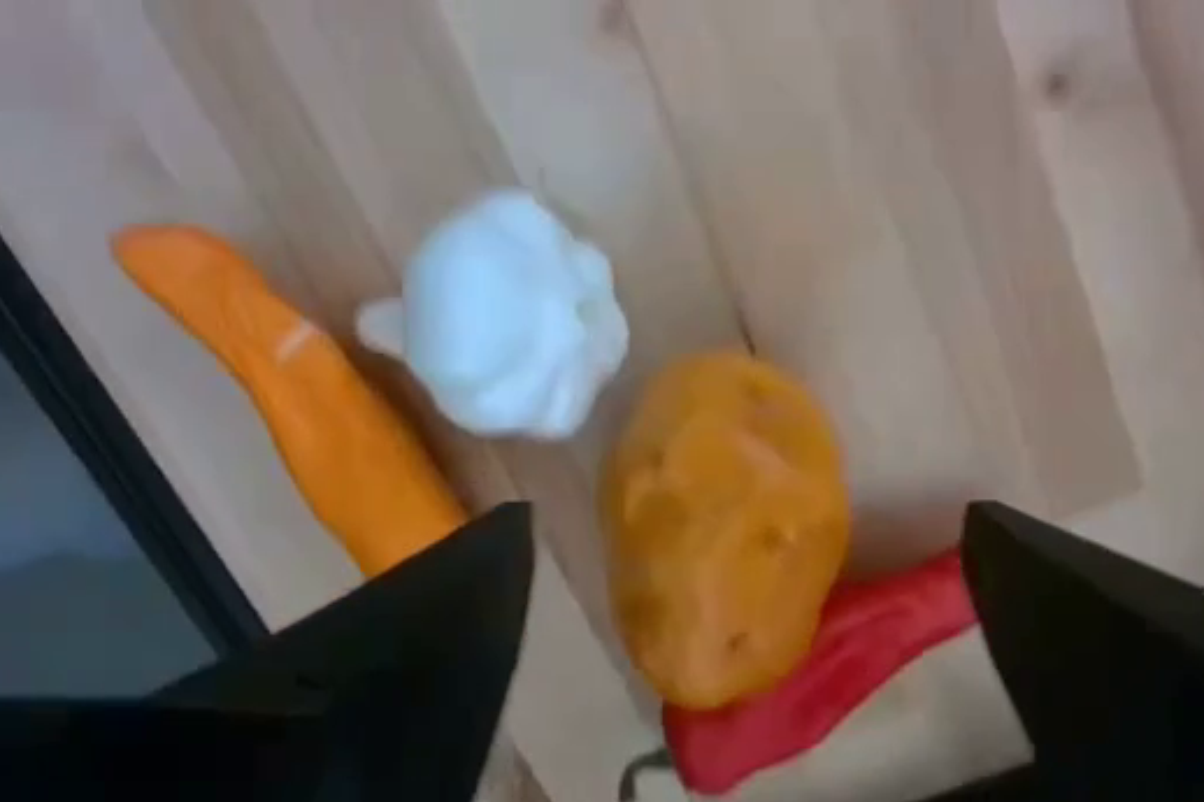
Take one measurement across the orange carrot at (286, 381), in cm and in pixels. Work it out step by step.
True span ≈ 2.6 cm
Edge pixels: (255, 406), (336, 342)
Span in pixels = sqrt((336 - 255)^2 + (406 - 342)^2) = 103 px
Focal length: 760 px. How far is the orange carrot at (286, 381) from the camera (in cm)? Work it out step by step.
Depth = focal length * true span / span in pixels = 760 * 2.6 / 103 = 19.2 cm
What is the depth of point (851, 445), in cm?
22.9
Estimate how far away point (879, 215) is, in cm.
21.1
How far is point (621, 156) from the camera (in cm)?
20.7
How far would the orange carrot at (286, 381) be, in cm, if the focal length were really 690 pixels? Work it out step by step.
Depth = focal length * true span / span in pixels = 690 * 2.6 / 103 = 17.4 cm
